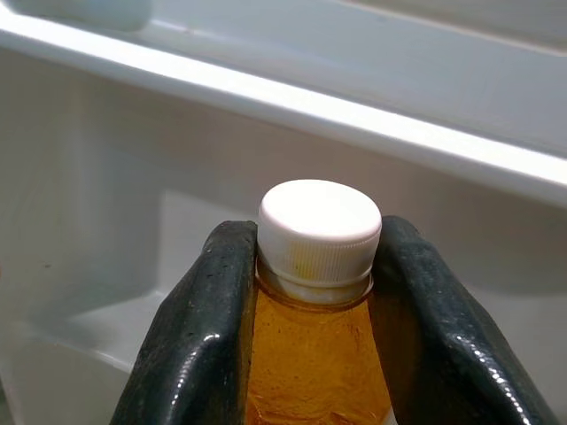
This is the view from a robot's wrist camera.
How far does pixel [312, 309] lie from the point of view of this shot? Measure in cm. 7.7 cm
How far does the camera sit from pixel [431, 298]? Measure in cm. 6.2 cm
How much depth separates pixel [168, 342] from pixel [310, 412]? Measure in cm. 3.8 cm
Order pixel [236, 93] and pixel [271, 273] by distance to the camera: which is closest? Pixel [271, 273]
